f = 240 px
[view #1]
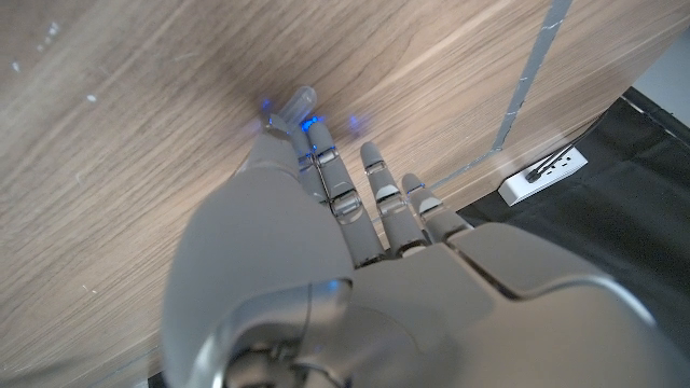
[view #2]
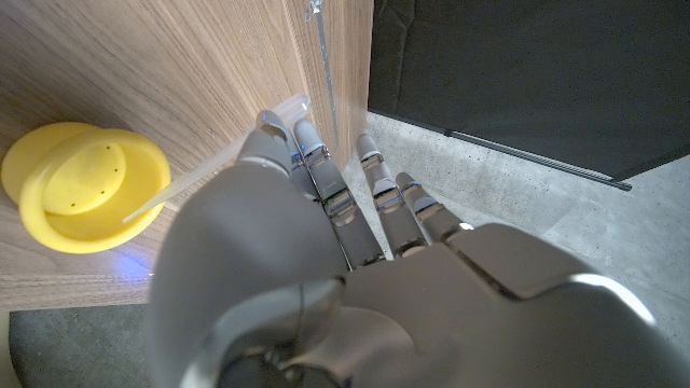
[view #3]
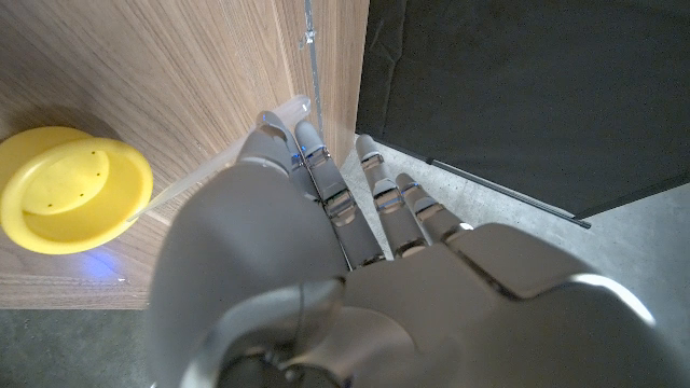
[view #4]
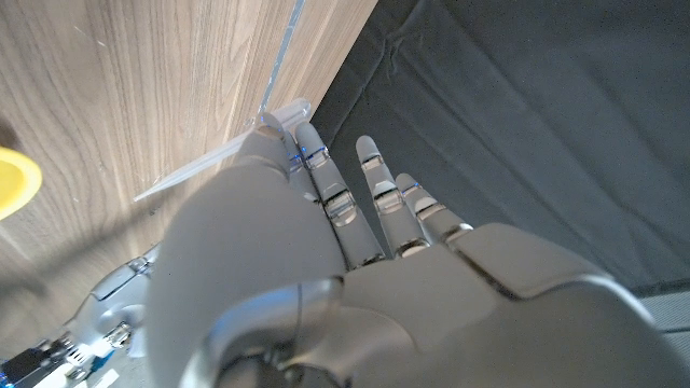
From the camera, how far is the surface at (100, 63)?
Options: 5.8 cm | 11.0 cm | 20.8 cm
20.8 cm

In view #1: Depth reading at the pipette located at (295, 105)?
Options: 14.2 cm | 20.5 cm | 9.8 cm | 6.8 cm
14.2 cm

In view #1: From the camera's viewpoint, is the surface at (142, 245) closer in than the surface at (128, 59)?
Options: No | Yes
No

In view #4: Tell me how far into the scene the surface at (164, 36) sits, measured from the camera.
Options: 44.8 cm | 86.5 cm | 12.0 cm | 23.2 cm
23.2 cm

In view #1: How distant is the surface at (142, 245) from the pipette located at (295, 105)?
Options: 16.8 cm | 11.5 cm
16.8 cm

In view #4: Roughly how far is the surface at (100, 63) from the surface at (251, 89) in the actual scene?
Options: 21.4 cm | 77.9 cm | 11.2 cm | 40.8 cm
21.4 cm

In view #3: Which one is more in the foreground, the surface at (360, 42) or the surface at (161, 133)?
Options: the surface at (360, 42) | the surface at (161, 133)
the surface at (161, 133)

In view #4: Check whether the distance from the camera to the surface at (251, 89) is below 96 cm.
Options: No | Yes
Yes

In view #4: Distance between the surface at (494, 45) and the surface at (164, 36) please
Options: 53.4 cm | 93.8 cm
53.4 cm

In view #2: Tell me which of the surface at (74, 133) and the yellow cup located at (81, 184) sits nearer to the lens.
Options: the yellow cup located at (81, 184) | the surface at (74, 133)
the surface at (74, 133)

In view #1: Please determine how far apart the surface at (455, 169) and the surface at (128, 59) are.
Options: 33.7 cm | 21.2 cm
33.7 cm

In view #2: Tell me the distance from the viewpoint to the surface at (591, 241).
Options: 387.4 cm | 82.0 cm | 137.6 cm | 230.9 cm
82.0 cm

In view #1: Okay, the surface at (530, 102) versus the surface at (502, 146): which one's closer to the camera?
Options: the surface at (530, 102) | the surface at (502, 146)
the surface at (530, 102)

